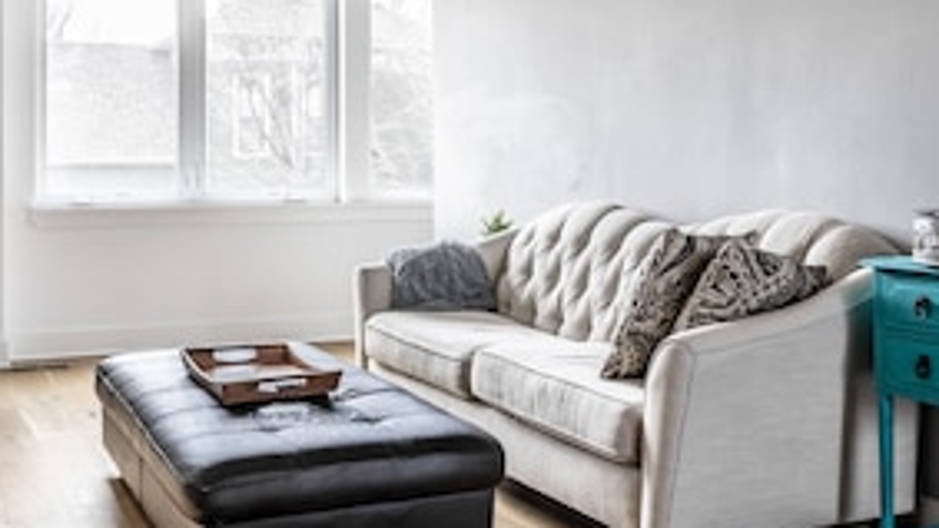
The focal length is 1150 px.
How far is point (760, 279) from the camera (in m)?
2.971
